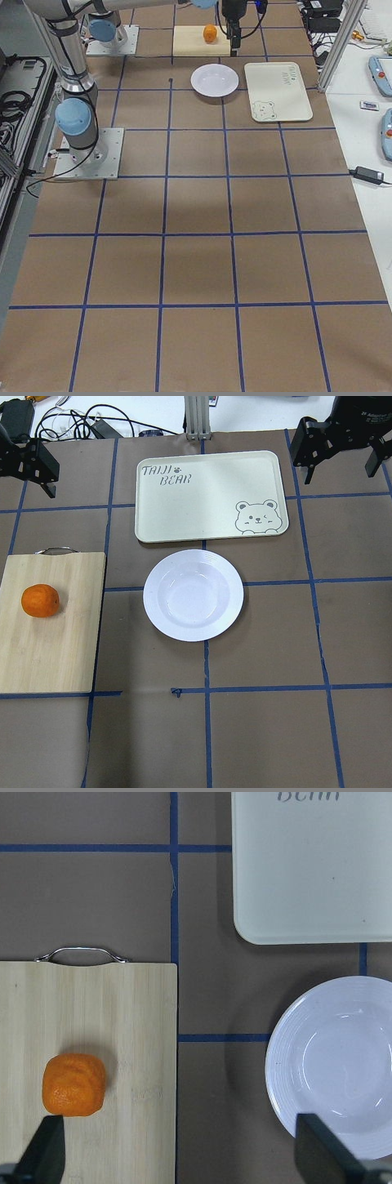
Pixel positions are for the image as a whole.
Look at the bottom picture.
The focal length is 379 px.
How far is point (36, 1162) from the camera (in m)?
0.12
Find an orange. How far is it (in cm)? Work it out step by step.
Position in the image: (73, 1084)
Edges: (42, 1084), (106, 1084)
Apparent size = 106 − 42 = 64 px
True size ≈ 7.0 cm
Depth = focal length × true size ÷ apparent size = 379 × 7.0 ÷ 64 = 41.5 cm
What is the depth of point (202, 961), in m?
0.48
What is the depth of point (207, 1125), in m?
0.48
